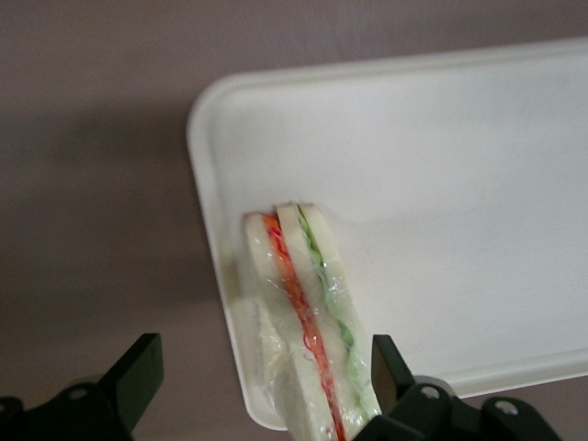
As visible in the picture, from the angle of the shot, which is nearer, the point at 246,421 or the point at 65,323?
the point at 65,323

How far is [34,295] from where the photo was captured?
232mm

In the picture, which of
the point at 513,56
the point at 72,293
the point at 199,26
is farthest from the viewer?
the point at 72,293

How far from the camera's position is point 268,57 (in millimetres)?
196

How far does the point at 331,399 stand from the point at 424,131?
16.7cm

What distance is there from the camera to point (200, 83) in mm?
197

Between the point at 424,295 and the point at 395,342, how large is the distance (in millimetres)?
45

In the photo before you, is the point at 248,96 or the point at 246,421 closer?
the point at 248,96

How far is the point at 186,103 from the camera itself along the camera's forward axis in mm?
200

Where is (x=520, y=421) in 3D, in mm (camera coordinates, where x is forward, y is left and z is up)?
(91, -57, -50)

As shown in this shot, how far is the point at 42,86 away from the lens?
18.8cm

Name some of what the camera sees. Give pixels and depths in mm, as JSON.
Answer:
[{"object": "sandwich", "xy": [308, 322], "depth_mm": 201}]

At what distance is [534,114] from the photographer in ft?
0.742

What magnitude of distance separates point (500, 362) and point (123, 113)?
343mm

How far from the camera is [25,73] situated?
0.185 meters

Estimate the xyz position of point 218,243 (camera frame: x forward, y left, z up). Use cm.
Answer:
(22.5, 4.9, -1.2)

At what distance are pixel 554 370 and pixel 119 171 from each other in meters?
0.386

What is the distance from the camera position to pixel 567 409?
33.9 cm
